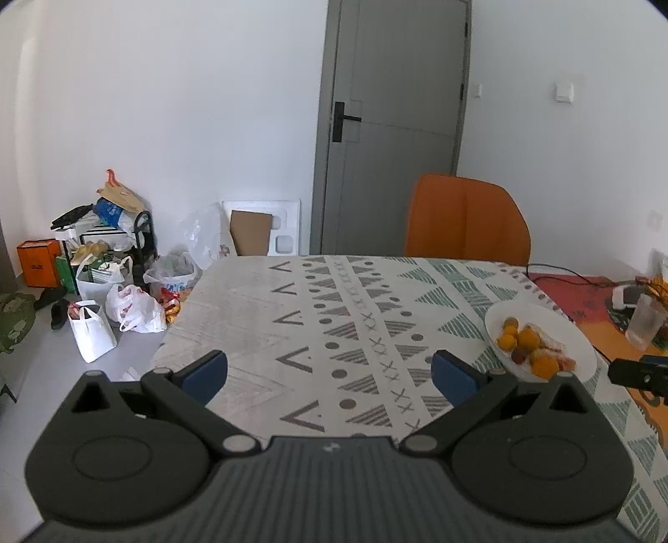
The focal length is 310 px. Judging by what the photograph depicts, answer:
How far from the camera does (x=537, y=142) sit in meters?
1.038

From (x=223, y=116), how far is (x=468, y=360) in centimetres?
166.1

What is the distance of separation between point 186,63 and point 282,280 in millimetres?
1566

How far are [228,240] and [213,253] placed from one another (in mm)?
126

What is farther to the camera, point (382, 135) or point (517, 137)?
point (382, 135)

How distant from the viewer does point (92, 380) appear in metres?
0.071

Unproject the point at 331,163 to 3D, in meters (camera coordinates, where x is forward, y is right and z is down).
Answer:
(1.659, -0.001, -0.645)

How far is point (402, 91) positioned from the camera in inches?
59.04

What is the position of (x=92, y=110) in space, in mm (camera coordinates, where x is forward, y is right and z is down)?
(1255, -1456, -1026)

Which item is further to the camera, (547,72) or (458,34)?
(458,34)

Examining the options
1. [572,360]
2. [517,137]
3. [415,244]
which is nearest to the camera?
[572,360]

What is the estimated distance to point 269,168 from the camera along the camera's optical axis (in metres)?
1.635

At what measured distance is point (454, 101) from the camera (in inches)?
60.95

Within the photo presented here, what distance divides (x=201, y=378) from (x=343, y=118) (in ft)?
5.598

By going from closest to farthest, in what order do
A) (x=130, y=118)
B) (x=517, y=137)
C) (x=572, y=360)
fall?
1. (x=572, y=360)
2. (x=517, y=137)
3. (x=130, y=118)

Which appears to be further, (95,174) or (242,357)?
(95,174)

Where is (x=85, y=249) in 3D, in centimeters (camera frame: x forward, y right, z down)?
(144.2, -149.6, -18.0)

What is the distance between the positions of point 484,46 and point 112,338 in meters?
2.508

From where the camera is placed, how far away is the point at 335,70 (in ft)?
4.618

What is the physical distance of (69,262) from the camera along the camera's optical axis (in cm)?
145.5

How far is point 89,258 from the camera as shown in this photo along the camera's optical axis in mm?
1349

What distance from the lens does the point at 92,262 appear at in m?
1.346

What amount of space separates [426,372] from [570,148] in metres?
1.128
